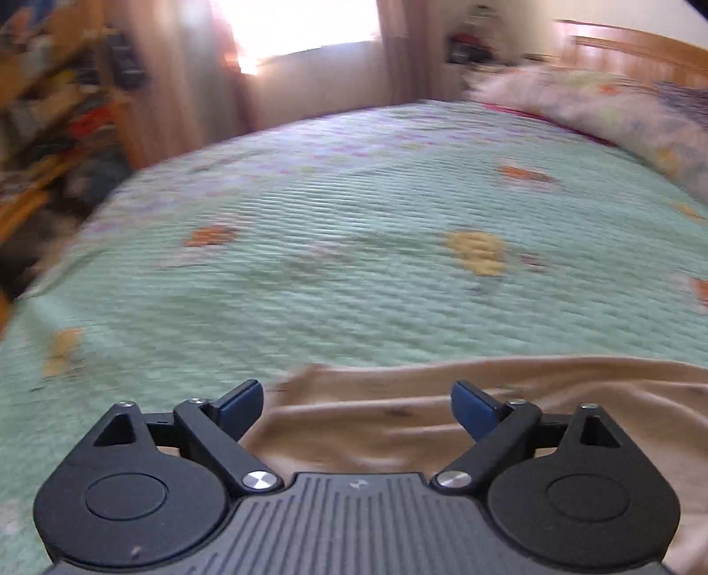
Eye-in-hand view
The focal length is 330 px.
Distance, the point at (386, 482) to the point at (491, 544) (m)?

About 0.026 metres, straight-line.

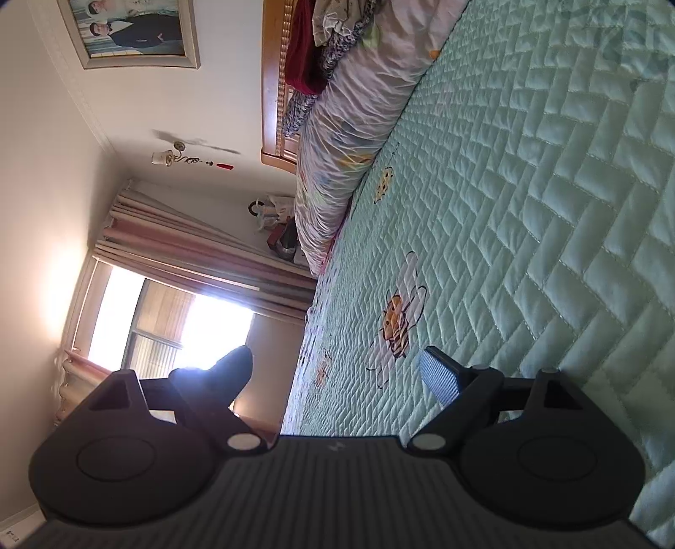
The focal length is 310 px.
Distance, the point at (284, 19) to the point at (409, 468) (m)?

About 1.253 metres, straight-line.

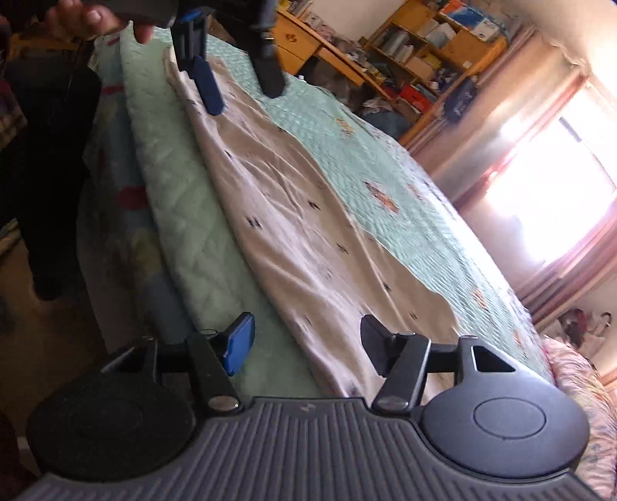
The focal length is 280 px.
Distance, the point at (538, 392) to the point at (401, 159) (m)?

About 1.382 metres, straight-line.

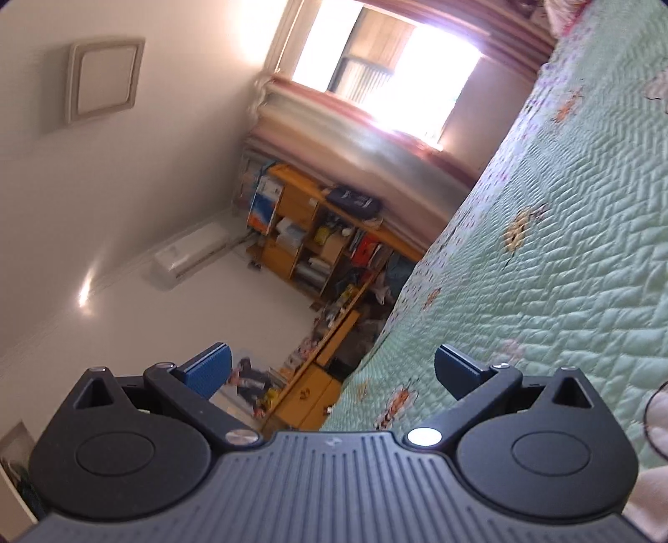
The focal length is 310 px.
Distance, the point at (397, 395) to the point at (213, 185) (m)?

About 3.017 metres, straight-line.

